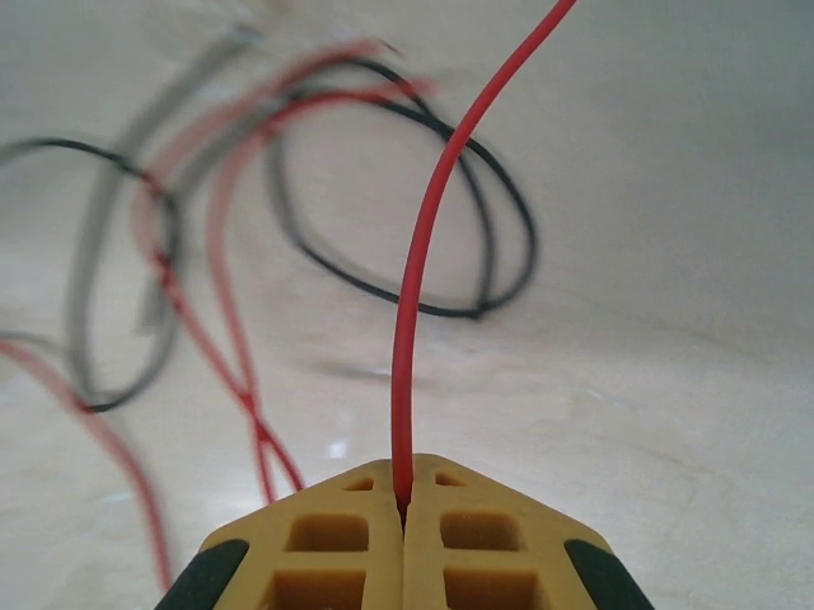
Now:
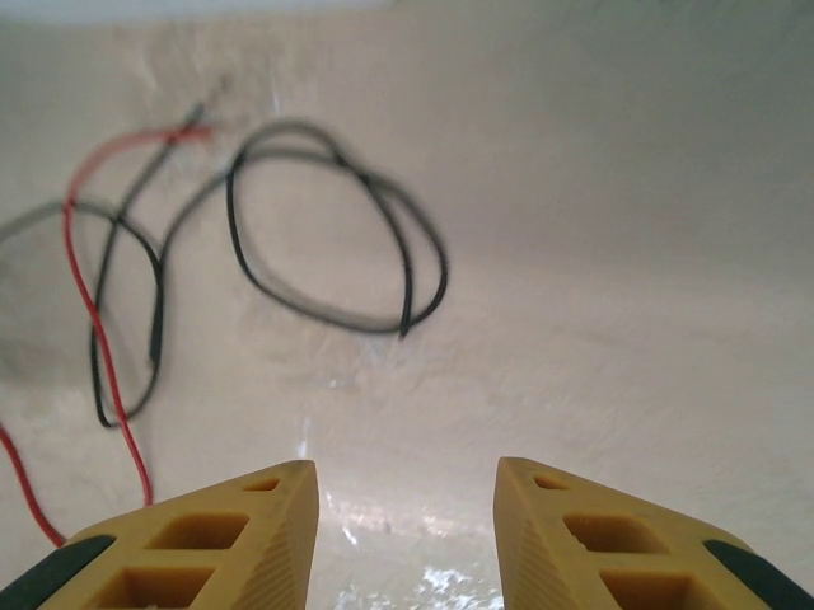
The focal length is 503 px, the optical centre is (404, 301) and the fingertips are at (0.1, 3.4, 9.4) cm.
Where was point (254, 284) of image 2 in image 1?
[295, 247]
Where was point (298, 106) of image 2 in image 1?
[366, 36]
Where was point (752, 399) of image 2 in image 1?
out of view
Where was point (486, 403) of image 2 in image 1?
[569, 405]
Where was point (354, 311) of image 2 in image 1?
[418, 287]
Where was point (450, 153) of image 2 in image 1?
[551, 111]
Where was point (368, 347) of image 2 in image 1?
[431, 331]
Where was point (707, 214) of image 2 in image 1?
out of view
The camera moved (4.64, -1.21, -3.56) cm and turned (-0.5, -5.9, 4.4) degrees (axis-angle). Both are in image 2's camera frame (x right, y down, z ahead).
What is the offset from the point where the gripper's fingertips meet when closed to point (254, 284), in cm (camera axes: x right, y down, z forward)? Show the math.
Match in image 1: (295, 247)
Lens distortion: small
With the camera's turn undone = (295, 247) rotated by (0.5, 5.9, -4.4) degrees = (344, 250)
Disparity in x = 344 - 254 = 90 px
Pixels from centre = 344 - 404 = -60 px
Depth = (focal length × move right - pixels from centre × move ahead) / disparity = (503 × 4.64 - (-60) × (-3.56)) / 90 = (2333.92 - 213.6) / 90 = 2120.32 / 90 = 23.6 cm
Right of the camera = (x - centre x) × depth / focal length = (254 - 404) × 23.6 / 503 = -7.0 cm
Down from the camera = (y - centre y) × depth / focal length = (284 - 301) × 23.6 / 503 = -0.8 cm
Offset = (right, down, depth) - fingertips = (-7.0, -0.8, 23.6) - (0.1, 3.4, 9.4) = (-7.1, -4.2, 14.2) cm
Would the fingertips close on that exact spot? no
